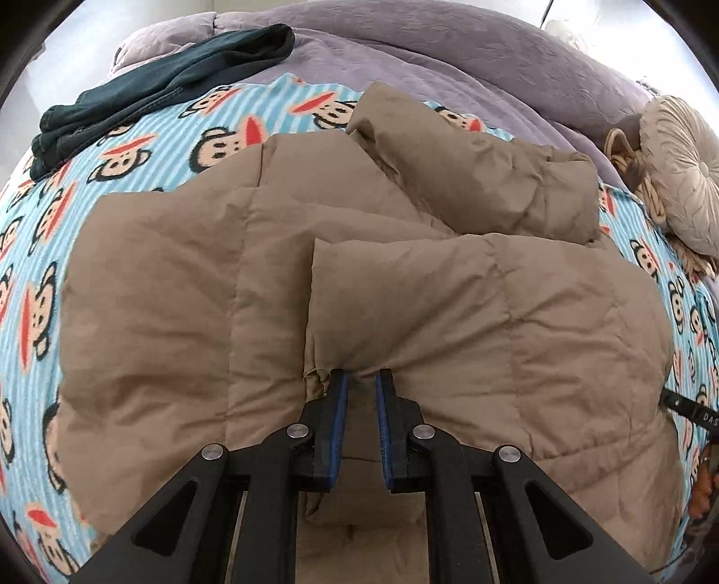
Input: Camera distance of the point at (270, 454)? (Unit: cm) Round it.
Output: I'd estimate 6 cm.
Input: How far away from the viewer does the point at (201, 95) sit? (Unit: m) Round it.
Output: Estimated at 0.23 m.
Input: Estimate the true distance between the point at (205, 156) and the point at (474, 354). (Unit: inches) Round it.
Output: My estimate is 9 in.
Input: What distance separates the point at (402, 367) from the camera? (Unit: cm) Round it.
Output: 12 cm from the camera.
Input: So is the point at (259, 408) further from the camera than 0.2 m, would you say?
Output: Nope
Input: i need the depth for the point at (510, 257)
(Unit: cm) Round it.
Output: Close to 13 cm.
